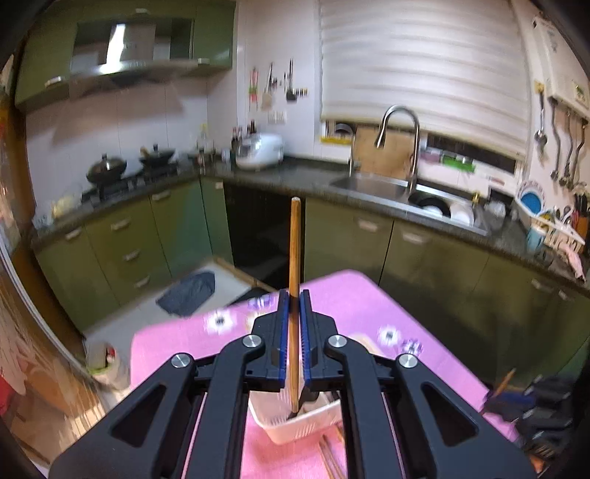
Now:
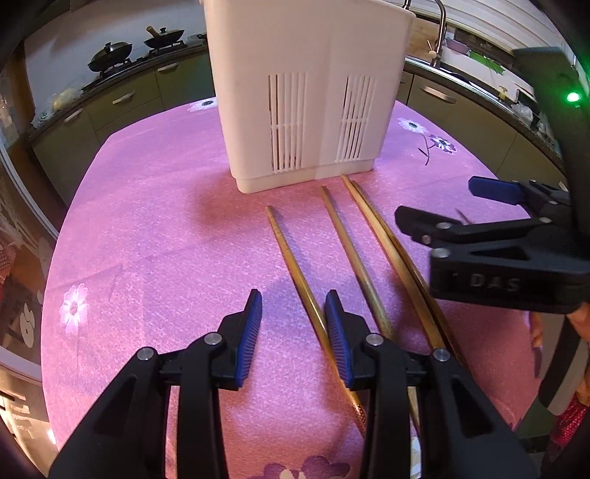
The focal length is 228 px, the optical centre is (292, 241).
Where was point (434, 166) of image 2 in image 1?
hidden
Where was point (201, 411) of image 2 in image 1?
on the gripper
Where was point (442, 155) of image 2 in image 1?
hidden
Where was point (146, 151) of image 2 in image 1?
hidden
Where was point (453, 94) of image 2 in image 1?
[429, 236]
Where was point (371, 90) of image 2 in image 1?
hidden
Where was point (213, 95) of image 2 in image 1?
[205, 223]
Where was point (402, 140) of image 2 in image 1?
hidden
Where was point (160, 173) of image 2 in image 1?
hidden
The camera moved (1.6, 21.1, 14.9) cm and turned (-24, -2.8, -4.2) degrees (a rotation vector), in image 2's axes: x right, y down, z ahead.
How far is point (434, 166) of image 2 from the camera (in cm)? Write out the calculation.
Match in image 1: hidden, so can't triangulate
Depth ≈ 22.3 cm
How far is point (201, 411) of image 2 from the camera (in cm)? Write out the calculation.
Match in image 1: it moves with the camera, so can't triangulate
Depth ≈ 4.5 cm
